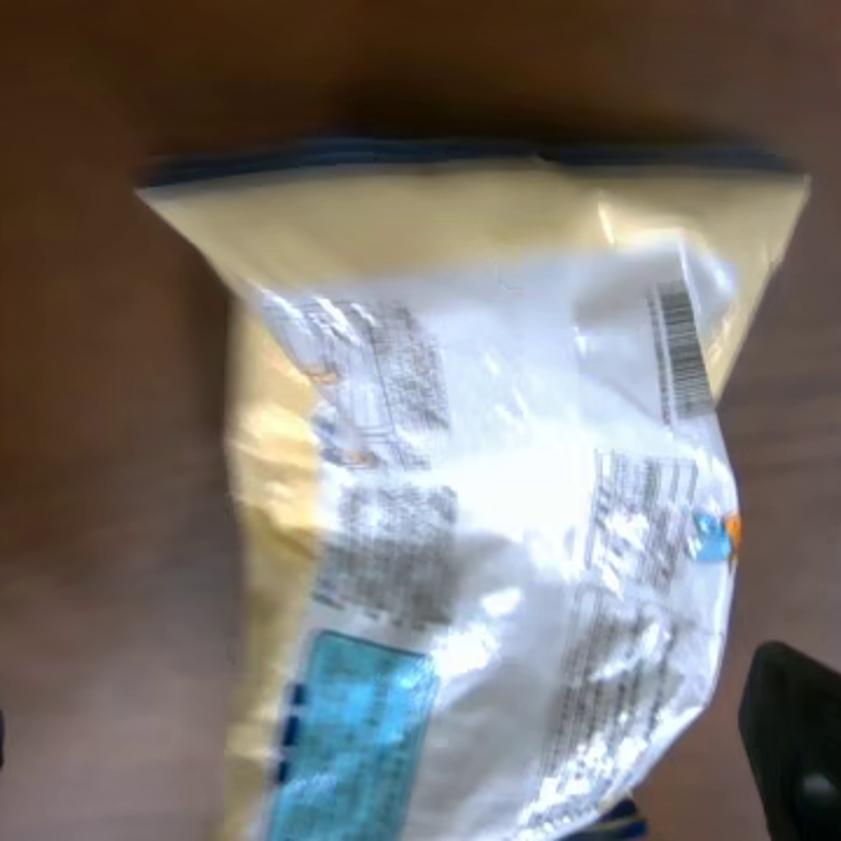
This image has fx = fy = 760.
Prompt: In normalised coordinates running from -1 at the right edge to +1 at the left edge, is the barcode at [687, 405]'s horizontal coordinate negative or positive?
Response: Negative.

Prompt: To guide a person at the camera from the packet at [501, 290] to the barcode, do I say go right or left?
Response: Right.

